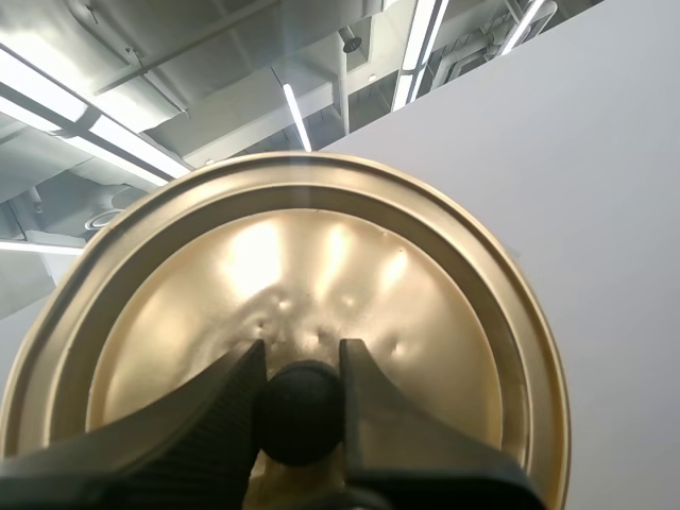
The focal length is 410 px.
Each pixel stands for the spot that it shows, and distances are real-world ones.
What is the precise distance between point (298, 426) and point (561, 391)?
3.23 inches

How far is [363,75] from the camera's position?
363.2cm

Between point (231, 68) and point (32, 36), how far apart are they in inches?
36.66

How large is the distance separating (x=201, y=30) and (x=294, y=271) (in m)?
2.06

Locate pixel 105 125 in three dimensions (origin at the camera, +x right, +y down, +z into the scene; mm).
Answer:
(-1141, -596, 1930)

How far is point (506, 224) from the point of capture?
0.37 m

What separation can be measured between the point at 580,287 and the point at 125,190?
11.676ft

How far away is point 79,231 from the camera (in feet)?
11.48

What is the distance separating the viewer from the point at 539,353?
13.1 centimetres

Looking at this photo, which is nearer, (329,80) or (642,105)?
(642,105)

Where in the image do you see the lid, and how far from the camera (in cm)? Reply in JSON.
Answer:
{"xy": [351, 267], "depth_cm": 14.3}

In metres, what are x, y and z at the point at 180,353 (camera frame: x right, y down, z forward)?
(-0.055, 0.034, 0.136)

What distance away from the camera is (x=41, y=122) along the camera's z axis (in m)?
1.66

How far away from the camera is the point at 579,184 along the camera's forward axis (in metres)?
0.37

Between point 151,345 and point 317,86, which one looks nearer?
point 151,345

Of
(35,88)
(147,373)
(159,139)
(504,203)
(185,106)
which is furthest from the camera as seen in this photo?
(159,139)

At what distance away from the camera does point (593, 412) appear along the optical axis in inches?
14.40

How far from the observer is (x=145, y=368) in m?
0.13
